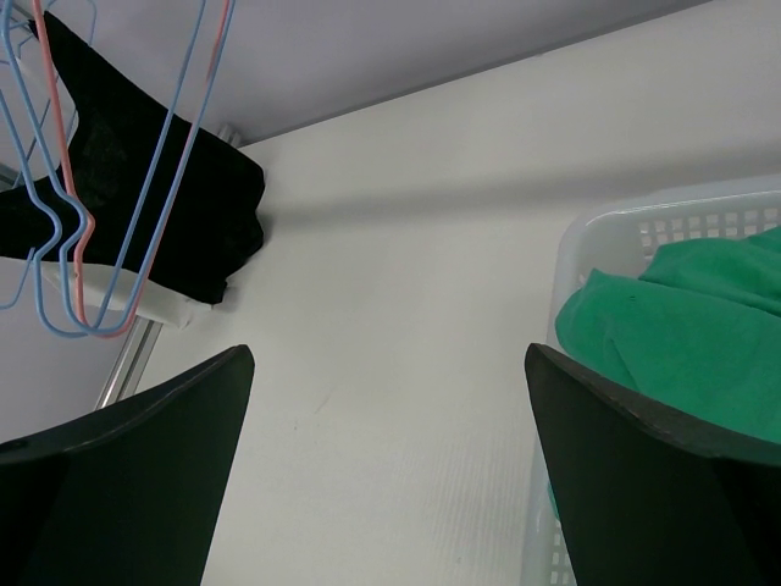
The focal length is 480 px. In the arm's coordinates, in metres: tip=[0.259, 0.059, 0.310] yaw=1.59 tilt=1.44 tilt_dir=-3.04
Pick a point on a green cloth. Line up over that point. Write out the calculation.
Green cloth: pixel (687, 335)
Spot straight below the gripper: (595, 486)
Error right in the picture ≈ 0.086 m
Error up in the picture ≈ 0.036 m
Picture right, in the arm's axes = (cos(yaw), sin(yaw)) = (cos(1.59), sin(1.59)) = (-0.019, 1.000)
Picture up, in the arm's axes = (-sin(yaw), cos(yaw)) = (-1.000, -0.019)
Move = error right · picture right + error up · picture up = 0.086 · (-0.019, 1.000) + 0.036 · (-1.000, -0.019) = (-0.038, 0.085) m
Target = tip + move = (0.259, 0.059) + (-0.038, 0.085) = (0.221, 0.144) m
Distance to move = √((-0.038)² + 0.085²) = 0.093 m
Lined up before moving (within 0.02 m)? 0.093 ≥ 0.02, so no
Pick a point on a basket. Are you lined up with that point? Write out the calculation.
Basket: pixel (616, 238)
Spot straight below the gripper: (595, 486)
Error right in the picture ≈ 0.067 m
Error up in the picture ≈ 0.155 m
Picture right, in the arm's axes = (cos(yaw), sin(yaw)) = (cos(1.59), sin(1.59)) = (-0.019, 1.000)
Picture up, in the arm's axes = (-sin(yaw), cos(yaw)) = (-1.000, -0.019)
Move = error right · picture right + error up · picture up = 0.067 · (-0.019, 1.000) + 0.155 · (-1.000, -0.019) = (-0.156, 0.064) m
Target = tip + move = (0.259, 0.059) + (-0.156, 0.064) = (0.103, 0.123) m
Distance to move = √((-0.156)² + 0.064²) = 0.169 m
Lined up (within 0.02 m)? 0.169 ≥ 0.02, so no
